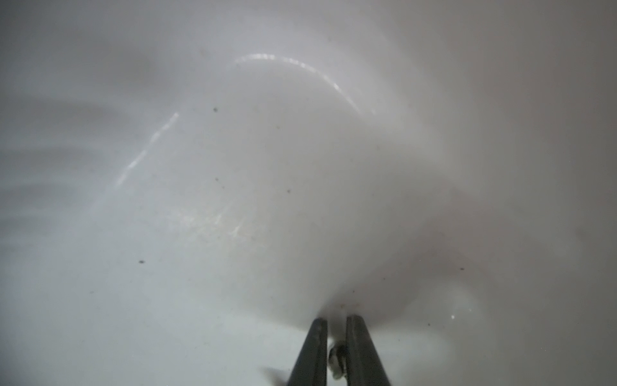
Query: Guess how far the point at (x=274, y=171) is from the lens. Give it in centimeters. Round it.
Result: ~7 cm
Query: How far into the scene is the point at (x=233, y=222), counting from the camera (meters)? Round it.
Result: ~0.08 m
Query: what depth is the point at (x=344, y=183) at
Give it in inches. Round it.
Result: ~3 in
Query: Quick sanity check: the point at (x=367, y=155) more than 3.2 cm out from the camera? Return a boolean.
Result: True
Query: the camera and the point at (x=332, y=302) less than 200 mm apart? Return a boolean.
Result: True
